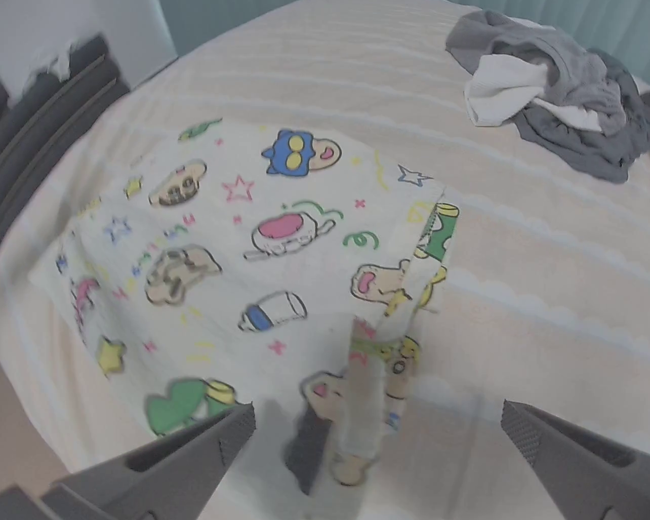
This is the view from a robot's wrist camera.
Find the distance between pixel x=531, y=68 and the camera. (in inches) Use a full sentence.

The distance from the camera to pixel x=531, y=68 is 8.3 in.

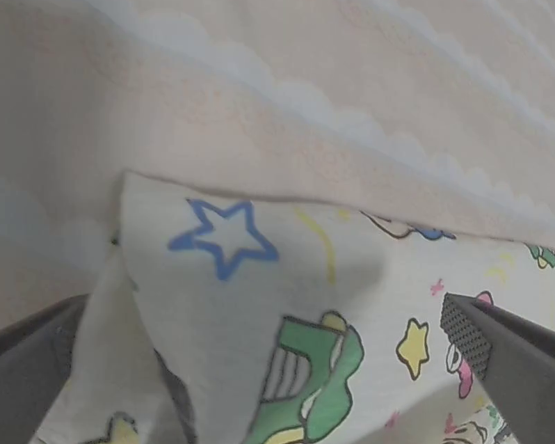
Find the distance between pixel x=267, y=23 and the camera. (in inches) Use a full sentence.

The distance from the camera to pixel x=267, y=23 is 5.1 in.

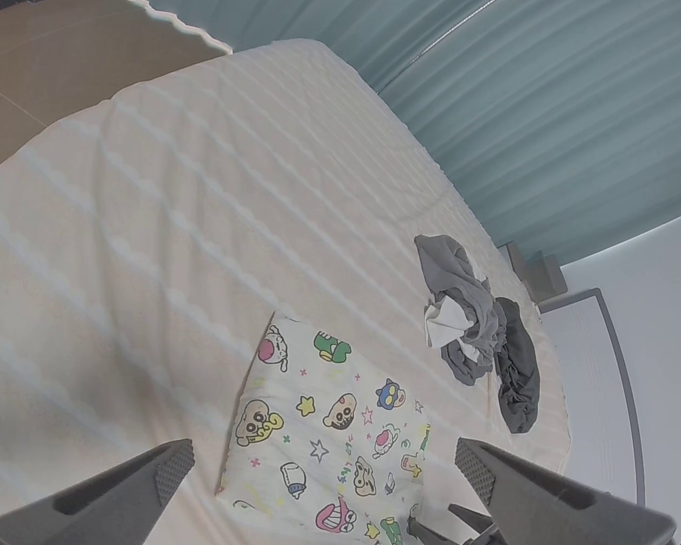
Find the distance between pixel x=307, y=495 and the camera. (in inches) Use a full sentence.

The distance from the camera to pixel x=307, y=495 is 8.3 in.

